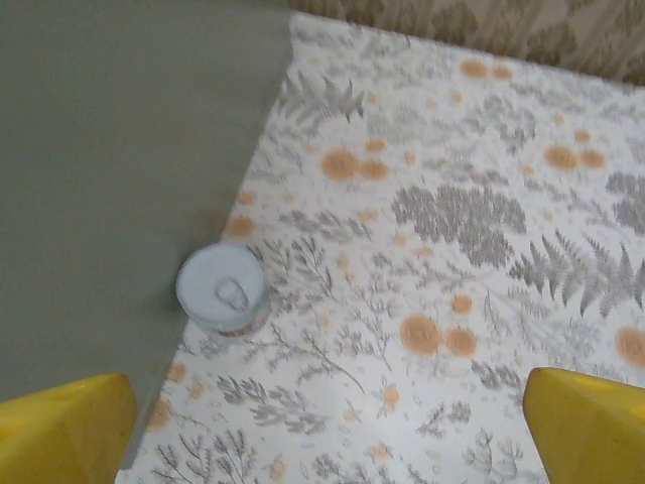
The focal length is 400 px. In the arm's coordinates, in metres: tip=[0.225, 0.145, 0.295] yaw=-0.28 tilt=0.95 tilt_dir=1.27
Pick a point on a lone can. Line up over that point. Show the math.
Lone can: pixel (222, 289)
Spot straight below the gripper: (323, 442)
Gap right in the image ~ -0.086 m
Gap up in the image ~ 0.118 m
Image right, in the arm's axes = (cos(yaw), sin(yaw)) = (cos(-0.28), sin(-0.28)) = (0.961, -0.276)
Image up, in the arm's axes = (-sin(yaw), cos(yaw)) = (0.276, 0.961)
Move = gap right * image right + gap up * image up = -0.086 * (0.961, -0.276) + 0.118 * (0.276, 0.961) = (-0.050, 0.137) m
New position = tip + move = (0.225, 0.145) + (-0.050, 0.137) = (0.175, 0.282) m
Distance to move = sqrt((-0.050)**2 + 0.137**2) = 0.146 m
Already lined up (within 0.02 m)? 0.146 >= 0.02, so no
